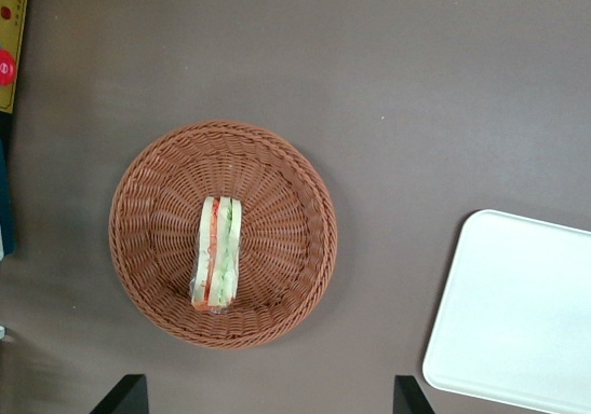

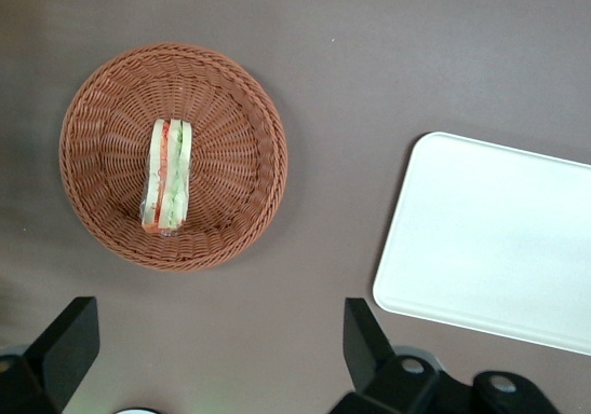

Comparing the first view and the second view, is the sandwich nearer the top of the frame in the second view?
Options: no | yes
yes
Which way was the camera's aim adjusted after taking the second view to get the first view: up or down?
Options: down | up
up
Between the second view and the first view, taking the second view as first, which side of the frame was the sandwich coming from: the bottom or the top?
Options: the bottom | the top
the top
